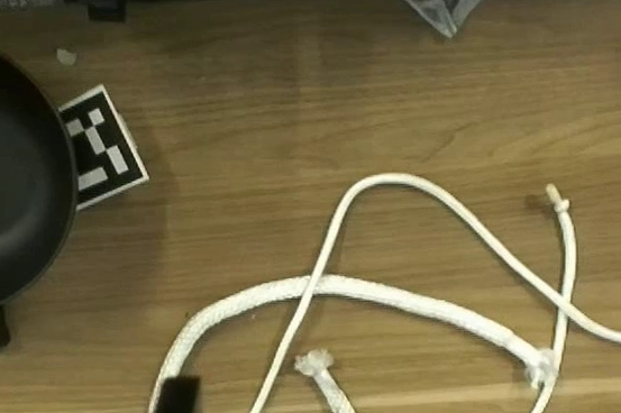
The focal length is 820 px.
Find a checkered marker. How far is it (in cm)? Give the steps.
Position in the image: (103, 147)
Edges: (75, 99), (114, 193)
Size in the image = √((114 - 75)² + (193 - 99)²) = 102 px
Actual size ≈ 6.5 cm
Distance = focal length · actual size / size in the image = 820 · 6.5 / 102 = 52.3 cm
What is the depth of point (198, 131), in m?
0.561
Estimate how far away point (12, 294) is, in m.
0.509
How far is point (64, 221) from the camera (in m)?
0.523
